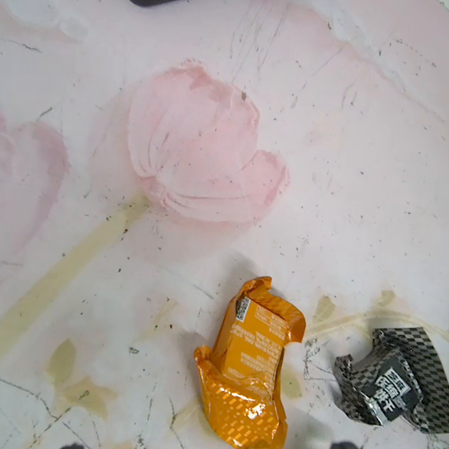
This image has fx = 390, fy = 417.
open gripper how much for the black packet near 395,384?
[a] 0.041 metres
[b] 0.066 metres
b
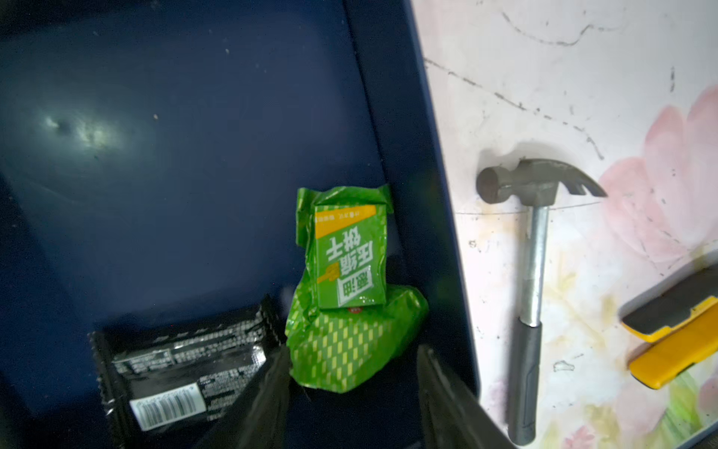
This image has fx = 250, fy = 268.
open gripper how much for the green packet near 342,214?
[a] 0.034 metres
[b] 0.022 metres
a
